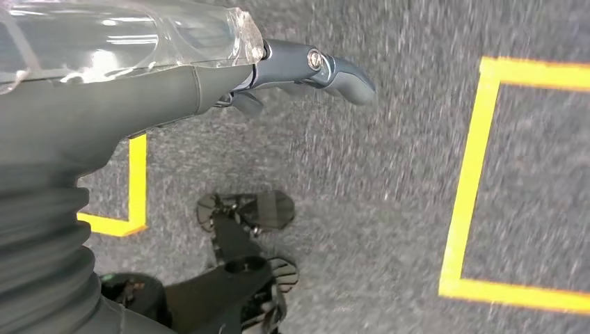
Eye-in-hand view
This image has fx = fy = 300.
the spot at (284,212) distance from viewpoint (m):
0.544
